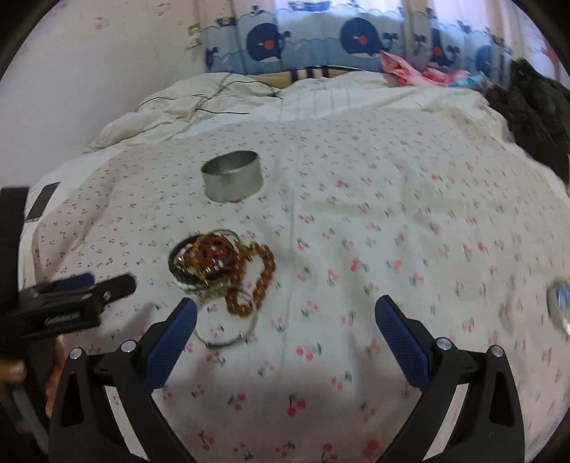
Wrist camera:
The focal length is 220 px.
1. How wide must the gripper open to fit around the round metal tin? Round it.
9 cm.
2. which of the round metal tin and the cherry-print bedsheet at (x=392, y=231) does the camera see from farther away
The round metal tin.
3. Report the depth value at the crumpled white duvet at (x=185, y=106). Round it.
73 cm.
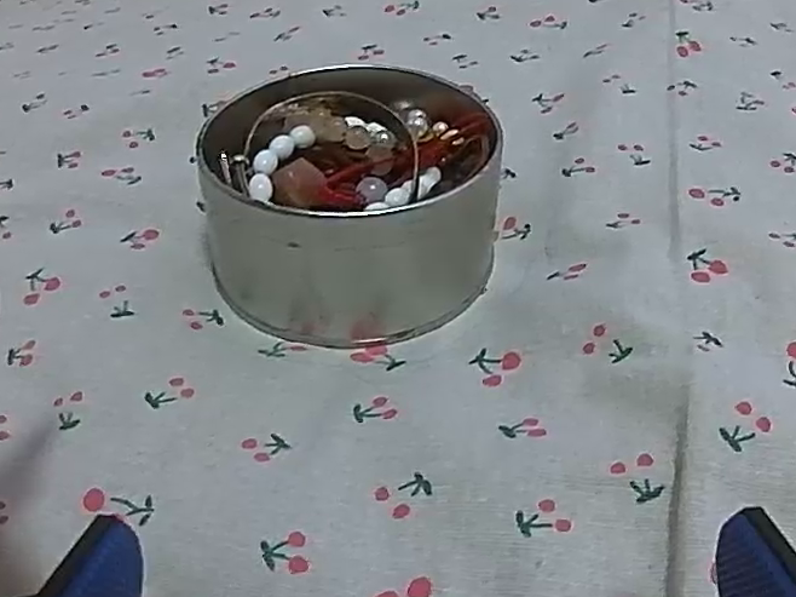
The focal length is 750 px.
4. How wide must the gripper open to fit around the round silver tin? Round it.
9 cm.
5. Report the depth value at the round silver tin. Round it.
21 cm.
